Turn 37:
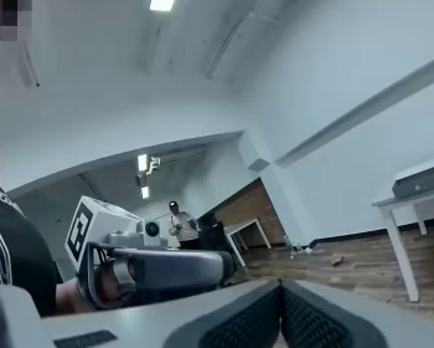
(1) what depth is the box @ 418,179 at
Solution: 0.48 meters
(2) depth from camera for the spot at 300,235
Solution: 2.51 meters
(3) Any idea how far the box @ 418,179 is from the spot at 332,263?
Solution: 1.64 meters
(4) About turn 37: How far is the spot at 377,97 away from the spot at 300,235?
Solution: 2.13 meters
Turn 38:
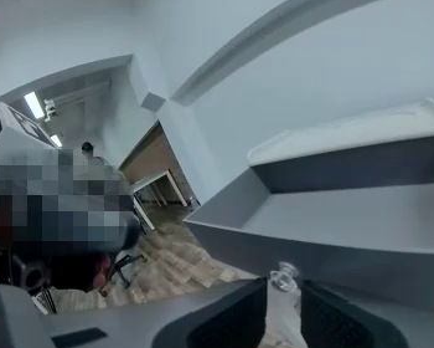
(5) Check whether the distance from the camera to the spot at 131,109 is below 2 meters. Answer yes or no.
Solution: No
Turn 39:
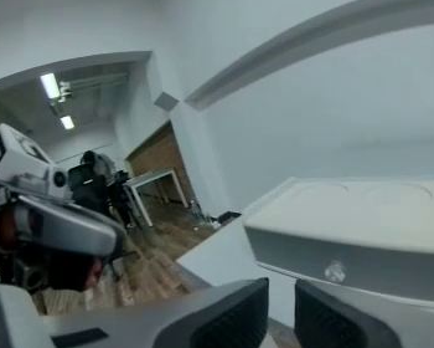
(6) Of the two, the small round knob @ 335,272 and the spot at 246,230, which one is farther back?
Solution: The spot at 246,230
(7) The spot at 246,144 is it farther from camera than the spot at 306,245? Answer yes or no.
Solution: Yes
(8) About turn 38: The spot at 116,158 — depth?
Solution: 5.63 meters
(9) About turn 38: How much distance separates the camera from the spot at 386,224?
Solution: 0.11 meters
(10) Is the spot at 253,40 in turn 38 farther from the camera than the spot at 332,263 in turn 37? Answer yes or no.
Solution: No
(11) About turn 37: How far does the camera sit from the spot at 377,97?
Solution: 1.30 meters
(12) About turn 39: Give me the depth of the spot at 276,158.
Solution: 1.45 meters
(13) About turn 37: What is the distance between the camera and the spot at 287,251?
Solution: 2.82 meters
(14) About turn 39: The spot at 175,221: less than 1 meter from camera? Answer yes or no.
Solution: No
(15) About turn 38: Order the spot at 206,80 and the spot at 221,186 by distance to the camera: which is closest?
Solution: The spot at 206,80
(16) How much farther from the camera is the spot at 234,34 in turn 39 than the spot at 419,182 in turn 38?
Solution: 1.10 meters
